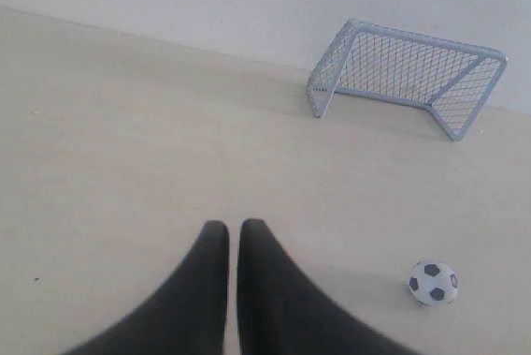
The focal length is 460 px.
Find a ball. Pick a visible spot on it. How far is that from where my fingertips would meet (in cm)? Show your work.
Where the fingertips would meet: at (242, 275), depth ≈ 12.0 cm
Ball: at (434, 280), depth ≈ 34.3 cm
Ahead = object depth - fingertip depth = 34.3 - 12.0 = 22.3 cm
Right of the fingertips ≈ 14.5 cm
Down from the fingertips ≈ 6.2 cm
Straight-line distance = √(ahead² + right² + down²) = √(22.3² + 14.5² + 6.2²) = 27.3 cm
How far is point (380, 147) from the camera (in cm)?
55.6
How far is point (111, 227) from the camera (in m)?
0.354
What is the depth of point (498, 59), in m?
0.543
